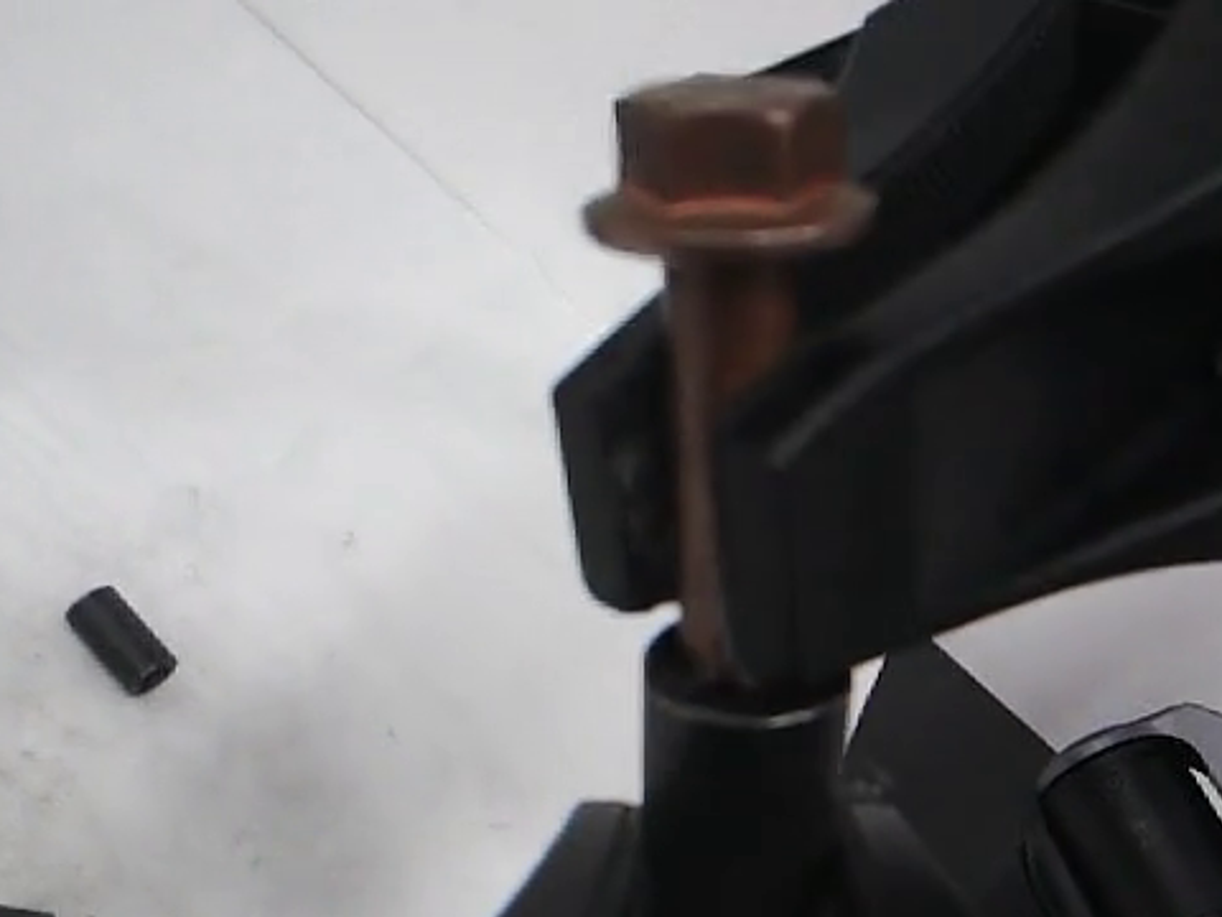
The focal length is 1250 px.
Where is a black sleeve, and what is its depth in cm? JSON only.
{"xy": [734, 854], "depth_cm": 10.5}
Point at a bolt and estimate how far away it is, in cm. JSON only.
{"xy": [716, 411], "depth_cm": 8.6}
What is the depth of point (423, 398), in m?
0.611
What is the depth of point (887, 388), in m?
0.087
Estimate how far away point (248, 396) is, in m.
0.536
